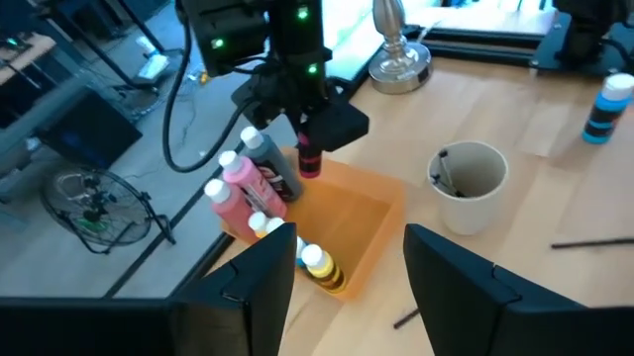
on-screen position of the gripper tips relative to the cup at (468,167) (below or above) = below
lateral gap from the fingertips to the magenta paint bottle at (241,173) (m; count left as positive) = 0.128
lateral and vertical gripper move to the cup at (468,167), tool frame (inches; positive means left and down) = [-7.0, 2.7]
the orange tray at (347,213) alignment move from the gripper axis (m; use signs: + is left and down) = [-0.034, 0.178]
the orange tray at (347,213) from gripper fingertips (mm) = 430
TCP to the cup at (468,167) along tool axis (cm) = 29.4
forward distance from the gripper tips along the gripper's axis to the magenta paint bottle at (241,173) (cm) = 35.2
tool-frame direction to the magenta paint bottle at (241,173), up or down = down
